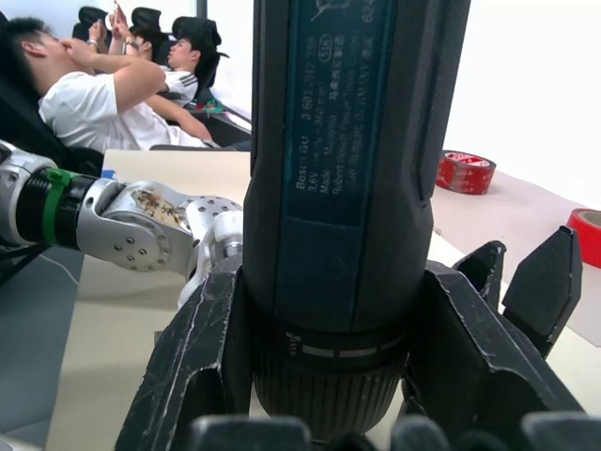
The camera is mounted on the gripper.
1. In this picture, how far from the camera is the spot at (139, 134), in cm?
112.5 centimetres
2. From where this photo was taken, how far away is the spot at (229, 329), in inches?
2.5 inches
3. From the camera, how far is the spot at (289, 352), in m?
0.072 metres
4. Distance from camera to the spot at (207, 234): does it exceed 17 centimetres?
yes
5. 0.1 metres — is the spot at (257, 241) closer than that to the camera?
yes
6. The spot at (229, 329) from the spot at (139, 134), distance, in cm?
120.1 centimetres
